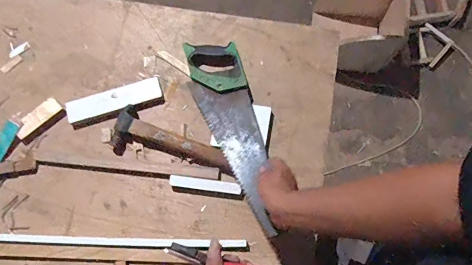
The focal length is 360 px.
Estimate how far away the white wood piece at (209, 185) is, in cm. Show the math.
Edge pixels: (169, 180), (241, 189)
True size ≈ 14.6 cm
Size in pixels = √((241 − 169)² + (189 − 180)²) = 73 px
Distance = focal length × true size ÷ size in pixels = 360 × 14.6 ÷ 73 = 72.0 cm
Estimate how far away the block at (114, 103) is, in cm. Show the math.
Edge pixels: (66, 117), (162, 88)
True size ≈ 21.4 cm
Size in pixels = √((162 − 66)² + (117 − 88)²) = 100 px
Distance = focal length × true size ÷ size in pixels = 360 × 21.4 ÷ 100 = 77.0 cm
